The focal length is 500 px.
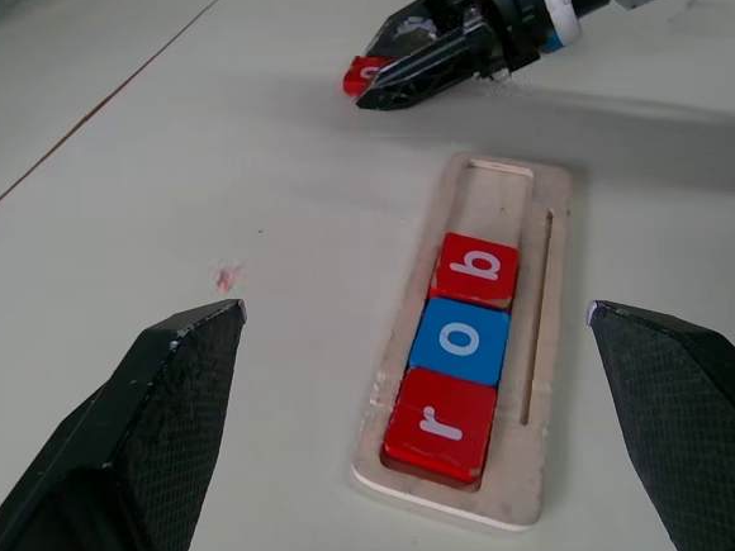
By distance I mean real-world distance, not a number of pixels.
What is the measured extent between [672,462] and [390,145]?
20.8 centimetres

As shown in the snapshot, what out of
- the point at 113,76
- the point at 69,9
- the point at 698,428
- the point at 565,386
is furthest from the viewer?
the point at 69,9

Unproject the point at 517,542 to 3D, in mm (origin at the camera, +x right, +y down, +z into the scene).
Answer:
(44, 78, 143)

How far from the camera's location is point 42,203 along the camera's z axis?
0.770 ft

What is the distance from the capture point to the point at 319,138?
261mm

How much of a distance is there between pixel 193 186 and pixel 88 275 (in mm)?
63

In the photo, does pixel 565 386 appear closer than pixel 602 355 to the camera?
No

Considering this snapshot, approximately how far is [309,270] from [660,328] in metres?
0.148

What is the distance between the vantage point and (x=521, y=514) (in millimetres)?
144

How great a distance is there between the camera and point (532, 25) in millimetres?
227

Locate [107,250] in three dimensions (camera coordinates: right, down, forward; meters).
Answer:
(-0.113, -0.011, 0.216)

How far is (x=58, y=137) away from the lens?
266mm

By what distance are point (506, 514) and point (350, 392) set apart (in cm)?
6.3

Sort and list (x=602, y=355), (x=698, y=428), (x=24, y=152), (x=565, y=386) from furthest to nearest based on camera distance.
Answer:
(x=24, y=152), (x=565, y=386), (x=602, y=355), (x=698, y=428)

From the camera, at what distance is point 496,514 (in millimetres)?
145

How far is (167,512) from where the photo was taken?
0.223 ft

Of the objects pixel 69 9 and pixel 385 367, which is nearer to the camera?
pixel 385 367

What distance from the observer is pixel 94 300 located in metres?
0.200

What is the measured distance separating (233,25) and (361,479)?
31.1 centimetres

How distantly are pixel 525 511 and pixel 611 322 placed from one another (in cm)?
8.0

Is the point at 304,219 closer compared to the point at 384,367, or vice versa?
the point at 384,367

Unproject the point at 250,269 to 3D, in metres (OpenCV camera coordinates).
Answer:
(-0.049, -0.003, 0.209)

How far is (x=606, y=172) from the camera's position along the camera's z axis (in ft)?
0.782
